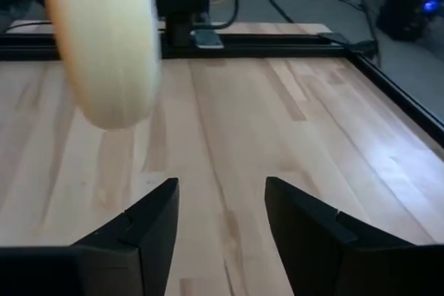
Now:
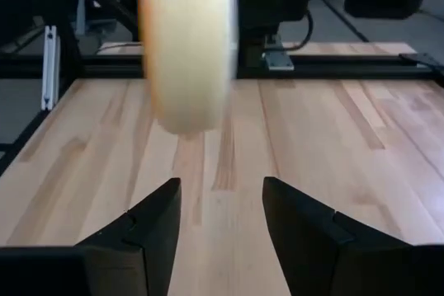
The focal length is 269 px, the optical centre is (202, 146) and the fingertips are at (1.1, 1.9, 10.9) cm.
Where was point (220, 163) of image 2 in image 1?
[150, 145]
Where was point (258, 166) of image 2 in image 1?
[190, 145]
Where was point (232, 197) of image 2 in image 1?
[163, 177]
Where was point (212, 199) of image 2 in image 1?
[142, 181]
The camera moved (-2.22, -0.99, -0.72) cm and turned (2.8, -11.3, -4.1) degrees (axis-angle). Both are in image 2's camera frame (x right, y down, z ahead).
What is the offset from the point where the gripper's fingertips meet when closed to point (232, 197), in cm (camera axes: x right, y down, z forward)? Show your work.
In image 1: (163, 177)
Lens distortion: small
With the camera's turn undone = (163, 177) rotated by (-2.8, 11.3, 4.1) degrees = (214, 189)
Disparity in x = 214 - 232 = -18 px
Pixels from centre = 214 - 202 = 12 px
Depth = (focal length · move right - pixels from centre · move ahead) / disparity = (269 · (-2.22) - 12 · (-0.72)) / (-18) = (-597.18 - (-8.64)) / (-18) = -588.54 / (-18) = 32.7 cm
Right of the camera = (x - centre x) · depth / focal length = (232 - 202) · 32.7 / 269 = 3.6 cm
Down from the camera = (y - centre y) · depth / focal length = (197 - 146) · 32.7 / 269 = 6.2 cm
Offset = (right, down, depth) - fingertips = (3.6, 6.2, 32.7) - (1.1, 1.9, 10.9) = (2.5, 4.3, 21.8) cm
Is that point where the fingertips would close? no
